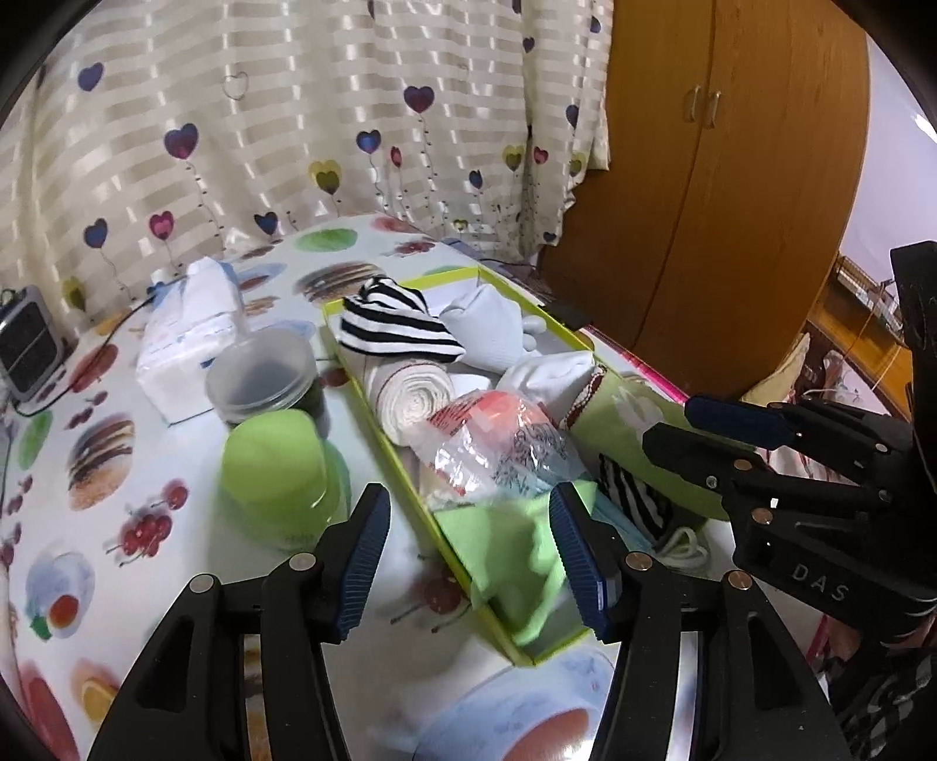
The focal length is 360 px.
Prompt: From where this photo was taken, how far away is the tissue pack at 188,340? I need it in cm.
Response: It's roughly 18.6 cm from the lens.

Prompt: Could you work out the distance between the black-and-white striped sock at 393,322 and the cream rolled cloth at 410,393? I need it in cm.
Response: My estimate is 3.7 cm.

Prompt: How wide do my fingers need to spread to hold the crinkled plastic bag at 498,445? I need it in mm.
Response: 64 mm, roughly.

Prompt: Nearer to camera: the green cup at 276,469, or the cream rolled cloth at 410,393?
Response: I'd say the green cup.

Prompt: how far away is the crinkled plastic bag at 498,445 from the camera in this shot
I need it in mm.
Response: 156 mm, roughly.

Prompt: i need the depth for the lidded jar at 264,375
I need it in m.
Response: 0.175 m, roughly.

